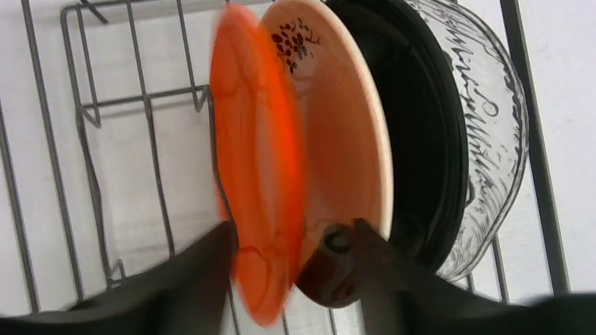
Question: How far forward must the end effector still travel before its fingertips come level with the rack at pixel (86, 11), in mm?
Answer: 175 mm or so.

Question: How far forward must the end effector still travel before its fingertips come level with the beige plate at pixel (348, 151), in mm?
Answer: 24 mm or so.

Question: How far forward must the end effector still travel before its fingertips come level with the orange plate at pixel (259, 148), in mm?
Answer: 40 mm or so.

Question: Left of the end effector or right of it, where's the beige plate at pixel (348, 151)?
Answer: That's right.

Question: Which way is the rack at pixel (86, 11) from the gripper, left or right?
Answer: Left, that's it.

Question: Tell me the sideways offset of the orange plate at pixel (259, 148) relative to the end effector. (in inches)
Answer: 0.6 in left or so.

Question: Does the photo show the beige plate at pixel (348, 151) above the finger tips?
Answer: Yes.

